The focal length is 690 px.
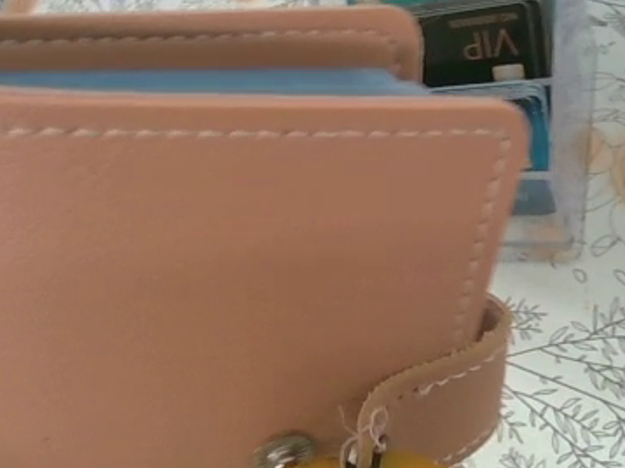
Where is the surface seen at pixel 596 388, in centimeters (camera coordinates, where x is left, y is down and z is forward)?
(-10.3, 5.6, 24.3)

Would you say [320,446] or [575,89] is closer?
[320,446]

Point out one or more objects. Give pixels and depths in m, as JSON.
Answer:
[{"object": "card holder", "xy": [184, 297], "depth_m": 0.079}]

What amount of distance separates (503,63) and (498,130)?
0.632 ft

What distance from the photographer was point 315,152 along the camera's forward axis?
70mm

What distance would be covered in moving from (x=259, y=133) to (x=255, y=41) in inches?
0.90

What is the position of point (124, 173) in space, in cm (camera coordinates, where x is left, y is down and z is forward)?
(1.8, -0.6, 7.0)

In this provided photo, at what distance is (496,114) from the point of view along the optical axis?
2.75 inches

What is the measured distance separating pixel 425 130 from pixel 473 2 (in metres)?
0.198

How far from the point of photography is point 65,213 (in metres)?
0.072

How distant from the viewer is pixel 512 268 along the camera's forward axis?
273 millimetres

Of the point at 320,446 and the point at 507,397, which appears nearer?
the point at 320,446

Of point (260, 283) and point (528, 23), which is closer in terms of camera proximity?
point (260, 283)

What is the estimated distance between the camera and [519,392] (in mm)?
257

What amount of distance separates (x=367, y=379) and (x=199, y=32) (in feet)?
0.158

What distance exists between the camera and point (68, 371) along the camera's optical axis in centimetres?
8.4

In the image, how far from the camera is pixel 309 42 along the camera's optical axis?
88 millimetres

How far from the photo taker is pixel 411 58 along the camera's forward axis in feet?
0.297
